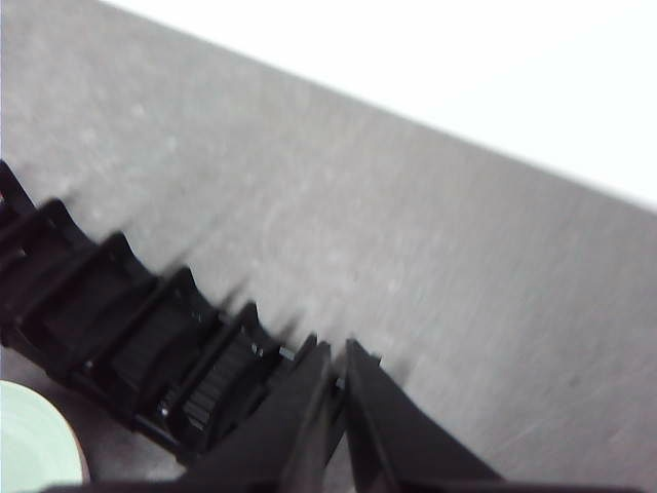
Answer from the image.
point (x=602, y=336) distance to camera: 46.3 centimeters
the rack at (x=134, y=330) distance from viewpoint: 35.4 centimeters
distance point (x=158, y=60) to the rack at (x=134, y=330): 51.6 centimeters
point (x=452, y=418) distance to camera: 39.8 centimeters
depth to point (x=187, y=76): 69.5 centimeters
